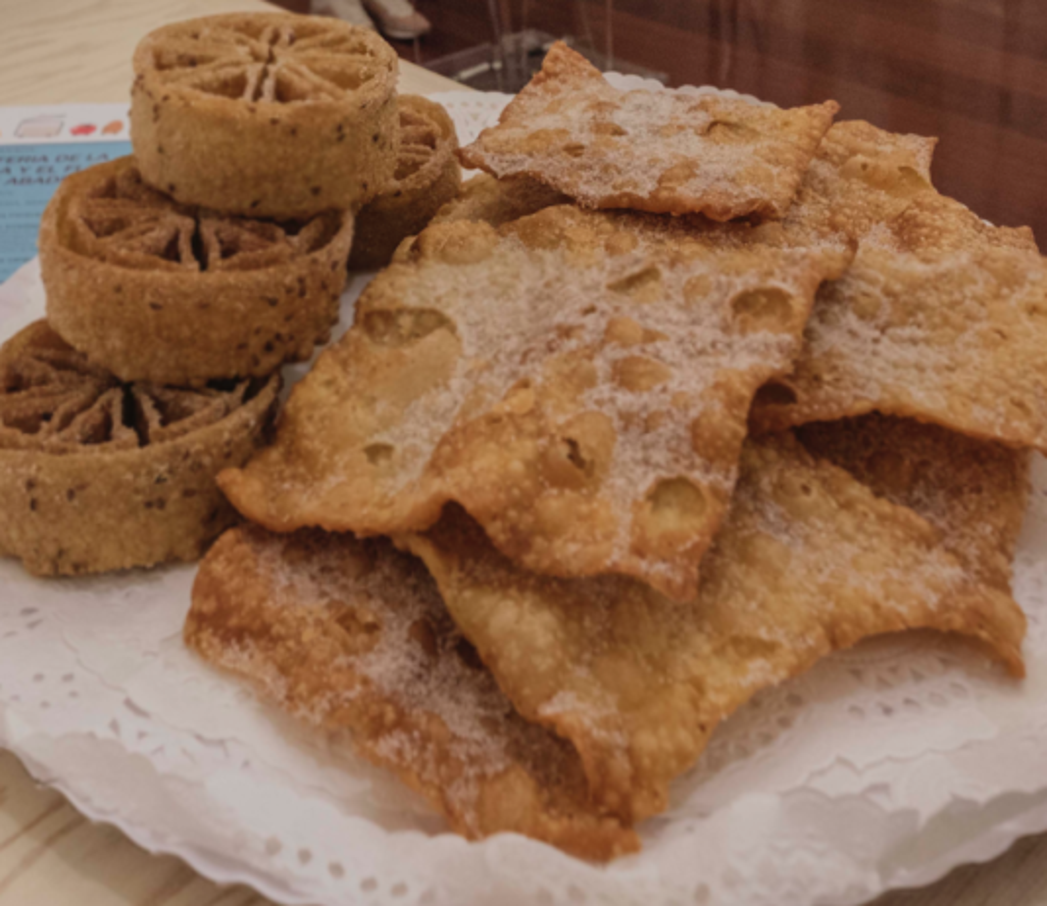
The z-distance from the camera to the fried dough pastry @ (546, 391) is 33.0 centimeters.
The rosette cookie @ (185, 279) lies at a distance from the fried dough pastry @ (546, 391) of about 8.3 centimeters.
The rosette cookie @ (185, 279) appears at a camera distance of 33.1 centimeters.
